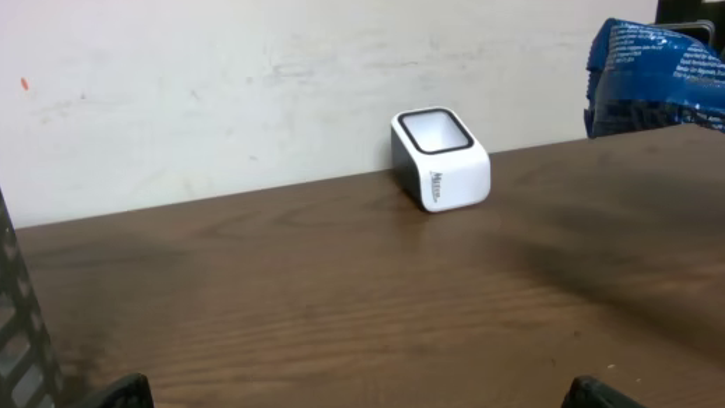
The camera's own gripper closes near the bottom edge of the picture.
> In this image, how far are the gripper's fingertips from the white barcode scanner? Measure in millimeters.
438 millimeters.
